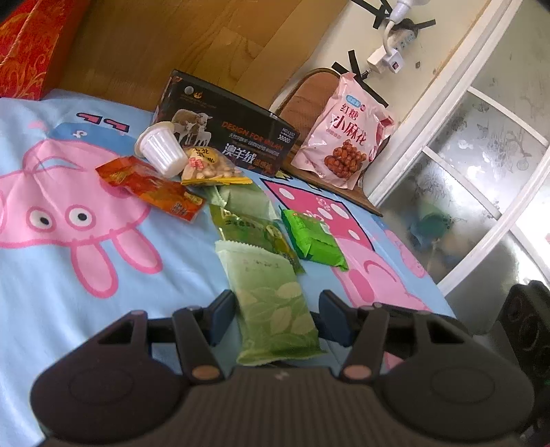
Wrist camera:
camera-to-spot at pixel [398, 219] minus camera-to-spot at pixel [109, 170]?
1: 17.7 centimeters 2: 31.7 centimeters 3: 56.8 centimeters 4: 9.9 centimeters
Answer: 3
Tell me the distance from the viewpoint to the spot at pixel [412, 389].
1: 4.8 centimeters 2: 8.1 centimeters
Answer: 1
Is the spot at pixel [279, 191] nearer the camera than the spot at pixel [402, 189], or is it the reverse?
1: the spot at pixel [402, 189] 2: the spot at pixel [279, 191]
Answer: 2
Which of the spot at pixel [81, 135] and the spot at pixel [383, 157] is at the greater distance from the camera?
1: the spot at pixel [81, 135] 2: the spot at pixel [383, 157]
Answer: 2
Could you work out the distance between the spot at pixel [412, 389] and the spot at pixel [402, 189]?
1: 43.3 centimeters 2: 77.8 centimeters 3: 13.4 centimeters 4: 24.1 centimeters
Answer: 2
